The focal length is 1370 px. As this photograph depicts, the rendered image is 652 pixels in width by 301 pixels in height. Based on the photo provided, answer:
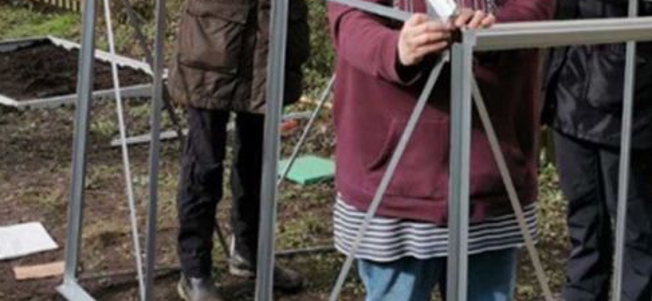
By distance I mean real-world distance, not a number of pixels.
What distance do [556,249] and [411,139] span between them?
9.37ft

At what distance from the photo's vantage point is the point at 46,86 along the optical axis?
927 cm

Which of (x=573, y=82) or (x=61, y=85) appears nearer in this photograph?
(x=573, y=82)

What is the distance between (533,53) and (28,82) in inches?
258

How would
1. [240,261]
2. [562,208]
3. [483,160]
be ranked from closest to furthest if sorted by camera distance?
[483,160]
[240,261]
[562,208]

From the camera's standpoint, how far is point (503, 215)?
3314 millimetres

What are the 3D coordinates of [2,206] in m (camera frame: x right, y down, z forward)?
(-1.54, 0.26, 6.56)

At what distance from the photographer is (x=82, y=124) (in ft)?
16.4

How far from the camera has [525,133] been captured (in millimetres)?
3345

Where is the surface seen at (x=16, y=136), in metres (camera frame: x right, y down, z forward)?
(-1.81, -0.08, 8.05)

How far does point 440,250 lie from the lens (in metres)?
3.24

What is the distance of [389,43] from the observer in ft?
9.82

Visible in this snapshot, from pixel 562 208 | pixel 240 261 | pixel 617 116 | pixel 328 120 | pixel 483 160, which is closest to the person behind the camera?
pixel 483 160

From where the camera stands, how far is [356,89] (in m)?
3.26

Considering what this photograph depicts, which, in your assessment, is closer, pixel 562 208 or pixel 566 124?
pixel 566 124

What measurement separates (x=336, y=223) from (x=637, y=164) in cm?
159

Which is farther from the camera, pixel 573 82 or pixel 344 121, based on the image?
pixel 573 82

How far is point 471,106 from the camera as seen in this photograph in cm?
290

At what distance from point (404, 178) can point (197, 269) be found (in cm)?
196

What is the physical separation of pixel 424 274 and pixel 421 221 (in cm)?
18

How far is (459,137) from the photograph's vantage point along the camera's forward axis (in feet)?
8.69

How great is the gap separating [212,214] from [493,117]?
1874 millimetres

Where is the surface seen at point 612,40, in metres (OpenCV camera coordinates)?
(0.61, -0.23, 2.89)
